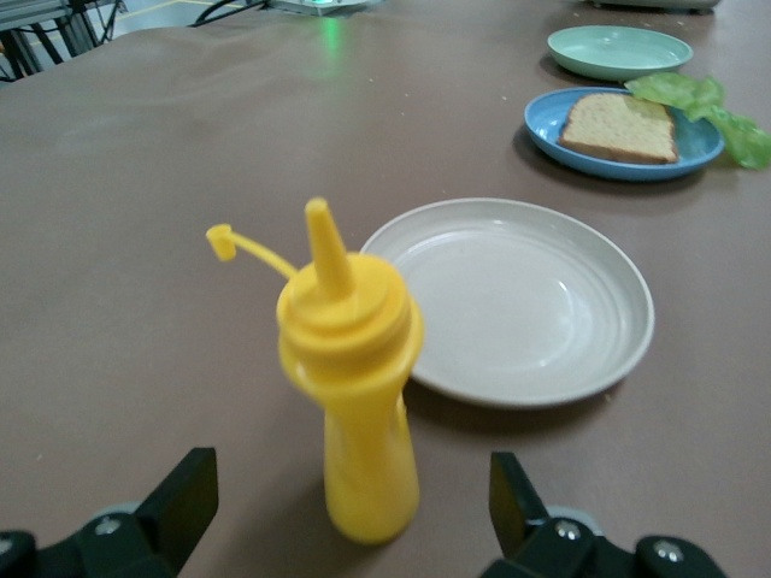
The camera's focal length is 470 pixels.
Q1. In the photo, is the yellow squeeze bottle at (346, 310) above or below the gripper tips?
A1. In the photo, the yellow squeeze bottle at (346, 310) is above the gripper tips.

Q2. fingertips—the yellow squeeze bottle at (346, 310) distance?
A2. The fingertips are 6.9 cm from the yellow squeeze bottle.

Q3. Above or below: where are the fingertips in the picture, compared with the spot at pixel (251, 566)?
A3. In the picture, the fingertips are above the spot at pixel (251, 566).

